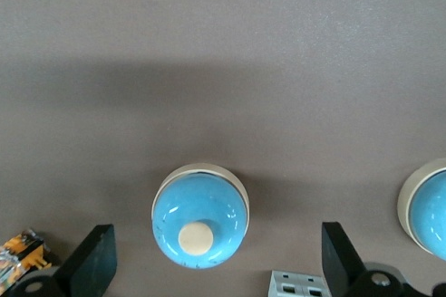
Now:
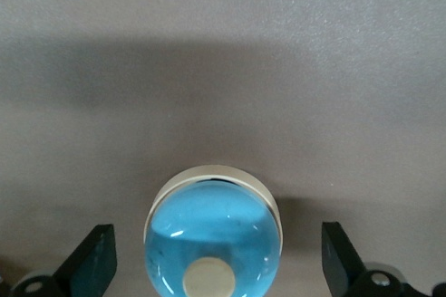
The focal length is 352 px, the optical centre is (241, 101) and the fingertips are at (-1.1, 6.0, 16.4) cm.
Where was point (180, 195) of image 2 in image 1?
[176, 184]
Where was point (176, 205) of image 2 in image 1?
[173, 190]
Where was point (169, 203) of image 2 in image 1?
[168, 189]
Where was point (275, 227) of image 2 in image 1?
[243, 205]
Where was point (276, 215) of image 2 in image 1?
[244, 197]
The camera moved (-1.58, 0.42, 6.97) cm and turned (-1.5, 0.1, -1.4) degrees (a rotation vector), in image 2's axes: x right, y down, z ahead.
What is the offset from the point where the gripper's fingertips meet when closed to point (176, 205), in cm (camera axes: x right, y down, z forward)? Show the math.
Match in image 1: (173, 190)
Lens distortion: small
Without the rotation = (173, 190) rotated by (1.5, -0.1, 1.4) degrees = (171, 179)
Disparity in y = 179 - 205 = -26 px
Pixels from centre = 179 - 101 = 78 px
Depth = (focal length * move down - pixels from centre * move ahead) / disparity = (352 * 0.42 - 78 * 6.97) / (-26) = (147.84 - 543.66) / (-26) = -395.82 / (-26) = 15.2 cm
Right of the camera = (x - centre x) * depth / focal length = (176 - 241) * 15.2 / 352 = -2.8 cm
Down from the camera = (y - centre y) * depth / focal length = (205 - 101) * 15.2 / 352 = 4.5 cm
From the fingertips = (right, down, depth) - fingertips = (-2.8, 4.5, 15.2) - (-1.1, 6.0, 16.4) = (-1.7, -1.5, -1.2) cm
Between the fingers? maybe
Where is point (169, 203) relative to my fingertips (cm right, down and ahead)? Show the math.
Match in image 1: (168, 189)
Lens distortion: small
Without the rotation = (168, 189) rotated by (1.5, -0.1, 1.4) degrees = (166, 177)
Disparity in y = 177 - 203 = -26 px
Pixels from centre = 177 - 101 = 76 px
Depth = (focal length * move down - pixels from centre * move ahead) / disparity = (352 * 0.42 - 76 * 6.97) / (-26) = (147.84 - 529.72) / (-26) = -381.88 / (-26) = 14.7 cm
Right of the camera = (x - centre x) * depth / focal length = (169 - 241) * 14.7 / 352 = -3.0 cm
Down from the camera = (y - centre y) * depth / focal length = (203 - 101) * 14.7 / 352 = 4.3 cm
From the fingertips = (right, down, depth) - fingertips = (-3.0, 4.3, 14.7) - (-1.1, 6.0, 16.4) = (-1.9, -1.7, -1.7) cm
Between the fingers? no
